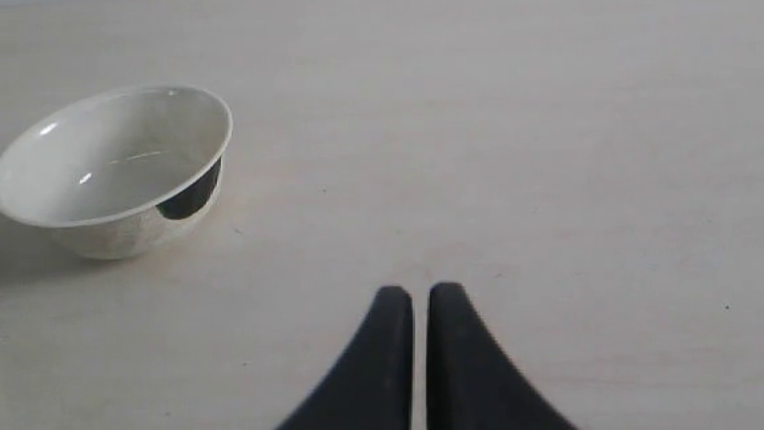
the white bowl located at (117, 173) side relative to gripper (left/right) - Left.
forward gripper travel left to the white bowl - 28.3 cm.
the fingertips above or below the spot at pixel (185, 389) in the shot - Above.
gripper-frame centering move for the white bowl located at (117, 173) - 18.5 cm to the left and 8.1 cm down.
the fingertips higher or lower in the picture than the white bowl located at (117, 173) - Lower.
